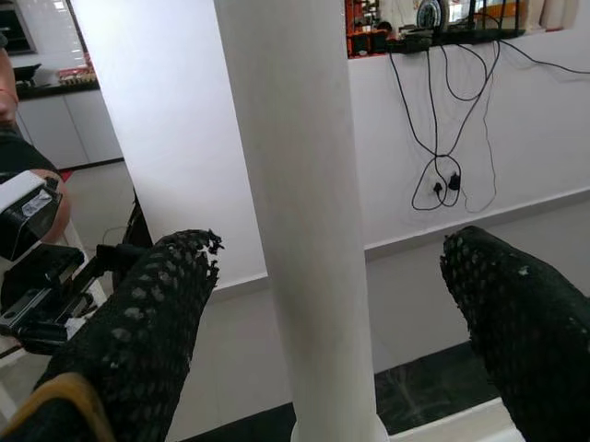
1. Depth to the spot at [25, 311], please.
24.4 cm
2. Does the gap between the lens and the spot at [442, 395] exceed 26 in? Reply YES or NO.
NO
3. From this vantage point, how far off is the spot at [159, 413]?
6.7 cm
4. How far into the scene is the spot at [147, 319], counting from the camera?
6.6 cm
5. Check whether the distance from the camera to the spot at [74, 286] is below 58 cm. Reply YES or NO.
YES
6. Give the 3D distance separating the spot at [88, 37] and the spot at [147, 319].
129.6 cm
